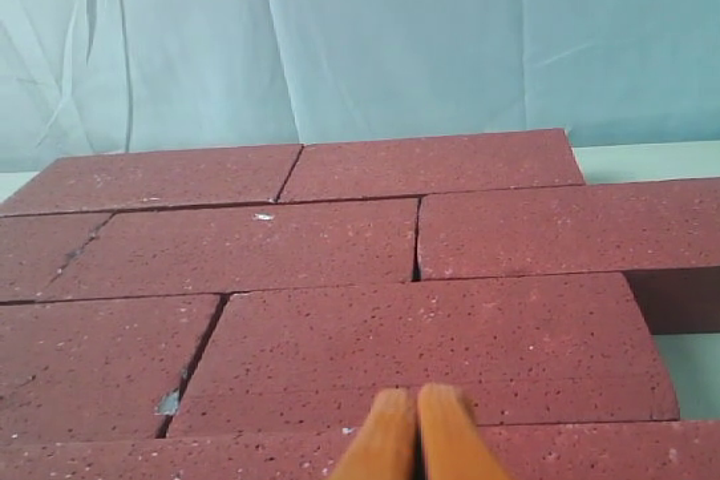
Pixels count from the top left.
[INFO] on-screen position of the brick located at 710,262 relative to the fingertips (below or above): above
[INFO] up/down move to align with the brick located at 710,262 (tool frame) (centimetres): down: 7
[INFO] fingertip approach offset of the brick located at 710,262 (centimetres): 27
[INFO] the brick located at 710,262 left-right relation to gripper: right
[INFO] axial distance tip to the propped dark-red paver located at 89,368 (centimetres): 21
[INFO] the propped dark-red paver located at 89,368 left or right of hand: left
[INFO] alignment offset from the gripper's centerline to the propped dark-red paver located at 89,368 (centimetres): left: 18 and down: 11
